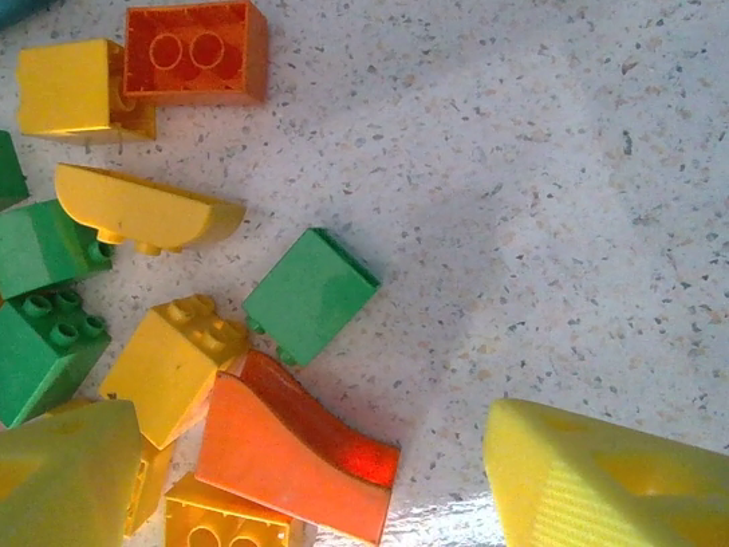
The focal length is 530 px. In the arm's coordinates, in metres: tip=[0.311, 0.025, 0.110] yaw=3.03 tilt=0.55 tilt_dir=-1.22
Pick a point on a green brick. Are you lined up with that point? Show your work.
Green brick: at (42, 345)
Going straight down, the gripper lands at: (381, 333)
Offset right in the picture ≈ -0.119 m
Offset up in the picture ≈ -0.004 m
Picture right, in the arm's axes = (cos(yaw), sin(yaw)) = (cos(3.03), sin(3.03)) = (-0.994, 0.111)
Picture up, in the arm's axes = (-sin(yaw), cos(yaw)) = (-0.111, -0.994)
Move = offset right × picture right + offset up × picture up = -0.119 × (-0.994, 0.111) + (-0.004) × (-0.111, -0.994) = (0.119, -0.009) m
Goal = tip + move = (0.311, 0.025) + (0.119, -0.009) = (0.430, 0.016) m
Distance to move = √(0.119² + (-0.009)²) = 0.119 m
Lined up (within 0.02 m)? 0.119 ≥ 0.02, so no
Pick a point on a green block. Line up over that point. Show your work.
Green block: at (319, 286)
Going straight down, the gripper lands at: (381, 333)
Offset right in the picture ≈ -0.018 m
Offset up in the picture ≈ 0.018 m
Picture right, in the arm's axes = (cos(yaw), sin(yaw)) = (cos(3.03), sin(3.03)) = (-0.994, 0.111)
Picture up, in the arm's axes = (-sin(yaw), cos(yaw)) = (-0.111, -0.994)
Move = offset right × picture right + offset up × picture up = -0.018 × (-0.994, 0.111) + 0.018 × (-0.111, -0.994) = (0.016, -0.020) m
Goal = tip + move = (0.311, 0.025) + (0.016, -0.020) = (0.327, 0.005) m
Distance to move = √(0.016² + (-0.020)²) = 0.026 m
Lined up before moving (within 0.02 m)? 0.026 ≥ 0.02, so no
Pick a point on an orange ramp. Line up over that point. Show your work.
Orange ramp: at (287, 456)
Going straight down, the gripper lands at: (381, 333)
Offset right in the picture ≈ -0.026 m
Offset up in the picture ≈ -0.035 m
Picture right, in the arm's axes = (cos(yaw), sin(yaw)) = (cos(3.03), sin(3.03)) = (-0.994, 0.111)
Picture up, in the arm's axes = (-sin(yaw), cos(yaw)) = (-0.111, -0.994)
Move = offset right × picture right + offset up × picture up = -0.026 × (-0.994, 0.111) + (-0.035) × (-0.111, -0.994) = (0.030, 0.032) m
Goal = tip + move = (0.311, 0.025) + (0.030, 0.032) = (0.341, 0.057) m
Distance to move = √(0.030² + 0.032²) = 0.044 m
Lined up before moving (within 0.02 m)? 0.044 ≥ 0.02, so no
